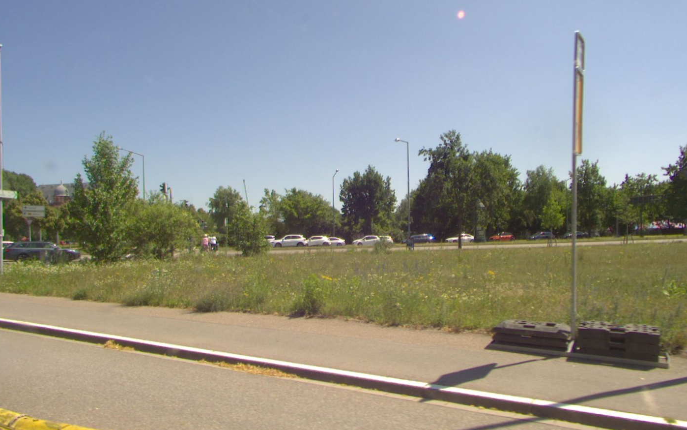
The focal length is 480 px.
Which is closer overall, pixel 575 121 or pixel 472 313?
pixel 575 121

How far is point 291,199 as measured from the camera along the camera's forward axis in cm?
6764

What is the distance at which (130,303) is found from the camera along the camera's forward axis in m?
10.5

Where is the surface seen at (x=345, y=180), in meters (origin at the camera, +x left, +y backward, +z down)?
(-0.23, -69.83, -4.76)

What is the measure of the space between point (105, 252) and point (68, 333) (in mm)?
16598

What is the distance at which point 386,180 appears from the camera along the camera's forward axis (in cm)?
7052

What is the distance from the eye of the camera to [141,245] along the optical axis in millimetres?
24940

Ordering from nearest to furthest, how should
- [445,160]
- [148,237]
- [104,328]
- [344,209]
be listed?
[104,328] < [148,237] < [445,160] < [344,209]

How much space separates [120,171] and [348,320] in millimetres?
20464

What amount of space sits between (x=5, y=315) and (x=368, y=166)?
60.2m

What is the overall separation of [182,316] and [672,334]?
7.58 meters

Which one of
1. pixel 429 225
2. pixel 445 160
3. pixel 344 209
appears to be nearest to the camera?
pixel 445 160

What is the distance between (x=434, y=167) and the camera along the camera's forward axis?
4544 cm

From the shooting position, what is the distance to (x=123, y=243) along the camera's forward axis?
23095 mm

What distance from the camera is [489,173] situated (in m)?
43.4

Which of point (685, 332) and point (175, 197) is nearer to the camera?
point (685, 332)

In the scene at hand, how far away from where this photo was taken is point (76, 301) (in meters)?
11.2

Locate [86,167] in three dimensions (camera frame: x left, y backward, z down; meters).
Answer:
(12.35, -23.41, -2.18)

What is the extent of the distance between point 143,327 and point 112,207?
56.1 ft

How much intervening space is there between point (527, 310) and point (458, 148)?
38.9 meters

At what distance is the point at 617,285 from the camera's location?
13.2 m

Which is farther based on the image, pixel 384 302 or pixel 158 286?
pixel 158 286

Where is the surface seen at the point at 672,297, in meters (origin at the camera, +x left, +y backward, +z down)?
(-6.25, -9.06, 1.50)
